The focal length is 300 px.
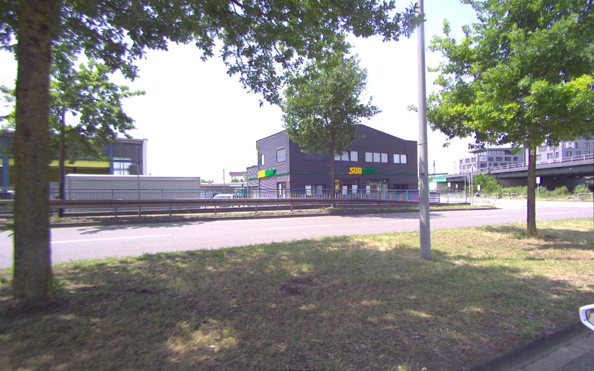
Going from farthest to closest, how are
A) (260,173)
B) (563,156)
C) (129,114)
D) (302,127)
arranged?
(563,156)
(260,173)
(302,127)
(129,114)

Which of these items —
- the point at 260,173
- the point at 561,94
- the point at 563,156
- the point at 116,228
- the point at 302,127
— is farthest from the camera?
the point at 563,156

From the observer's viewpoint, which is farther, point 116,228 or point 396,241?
point 116,228

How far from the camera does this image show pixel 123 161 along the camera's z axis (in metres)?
25.1

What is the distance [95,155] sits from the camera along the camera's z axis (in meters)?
12.9

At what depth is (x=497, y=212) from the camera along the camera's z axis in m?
17.1

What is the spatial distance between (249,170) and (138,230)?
1056 inches

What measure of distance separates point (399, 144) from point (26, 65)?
3623cm

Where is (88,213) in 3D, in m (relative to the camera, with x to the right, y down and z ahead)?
(-7.82, 0.92, 11.31)

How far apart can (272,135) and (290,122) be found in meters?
14.4

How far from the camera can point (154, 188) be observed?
52.8 feet

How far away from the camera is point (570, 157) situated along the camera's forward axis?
5844 cm

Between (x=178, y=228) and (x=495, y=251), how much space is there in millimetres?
8792

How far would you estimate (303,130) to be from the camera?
54.0 ft

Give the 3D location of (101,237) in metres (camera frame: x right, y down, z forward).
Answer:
(-5.22, 1.26, 8.06)

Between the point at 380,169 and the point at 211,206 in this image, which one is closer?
the point at 211,206

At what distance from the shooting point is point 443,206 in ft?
66.9

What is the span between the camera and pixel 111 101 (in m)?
11.9

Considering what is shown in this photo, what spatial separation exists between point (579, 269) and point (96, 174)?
17572 mm

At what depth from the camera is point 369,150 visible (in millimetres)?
33620

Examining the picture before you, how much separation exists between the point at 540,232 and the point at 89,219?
14.7 metres

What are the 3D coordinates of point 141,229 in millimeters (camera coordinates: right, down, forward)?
(-5001, 1269, 9662)

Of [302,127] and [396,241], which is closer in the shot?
[396,241]
